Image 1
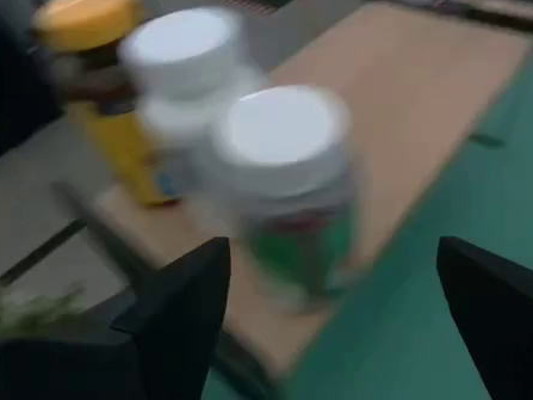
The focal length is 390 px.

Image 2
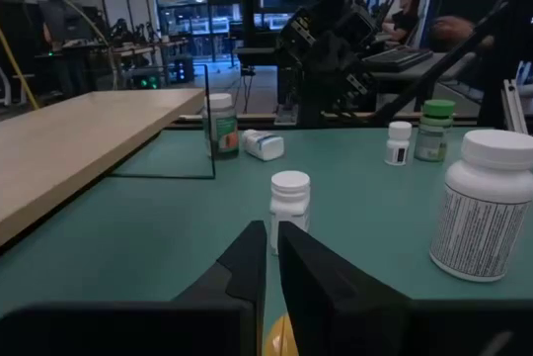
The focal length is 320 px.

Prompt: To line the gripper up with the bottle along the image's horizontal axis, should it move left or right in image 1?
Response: left

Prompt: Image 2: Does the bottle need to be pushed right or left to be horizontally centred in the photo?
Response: left

